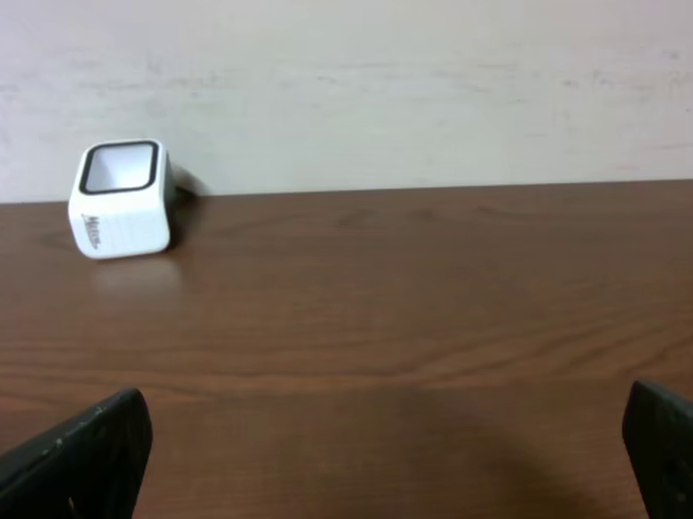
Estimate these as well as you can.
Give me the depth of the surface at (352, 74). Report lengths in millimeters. About 543 mm.
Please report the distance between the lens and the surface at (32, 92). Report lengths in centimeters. About 56.0 cm.
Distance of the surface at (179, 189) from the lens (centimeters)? About 61.8 cm.
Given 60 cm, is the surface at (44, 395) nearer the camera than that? Yes.
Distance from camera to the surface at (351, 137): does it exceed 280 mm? Yes.
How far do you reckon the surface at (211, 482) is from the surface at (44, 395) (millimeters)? About 149 mm.
